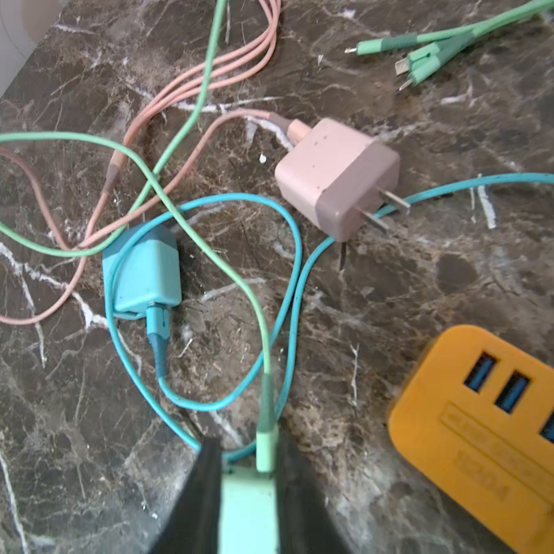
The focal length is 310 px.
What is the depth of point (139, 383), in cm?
17.8
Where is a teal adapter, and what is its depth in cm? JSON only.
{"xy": [148, 283], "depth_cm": 17.0}
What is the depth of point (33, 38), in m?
0.41
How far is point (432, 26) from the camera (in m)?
0.18
